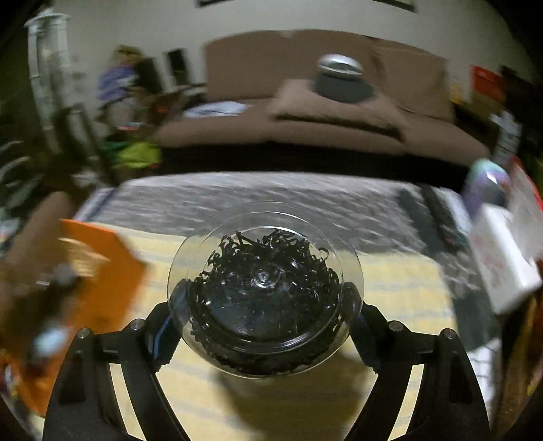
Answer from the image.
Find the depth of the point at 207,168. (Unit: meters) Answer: 1.044 meters
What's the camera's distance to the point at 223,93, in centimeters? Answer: 121.4 centimeters
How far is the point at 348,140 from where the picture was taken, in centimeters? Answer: 74.5 centimeters
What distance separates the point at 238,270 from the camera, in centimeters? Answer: 8.9 centimeters
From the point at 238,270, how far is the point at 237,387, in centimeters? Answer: 17.6 centimeters
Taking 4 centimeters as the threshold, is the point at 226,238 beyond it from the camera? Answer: yes
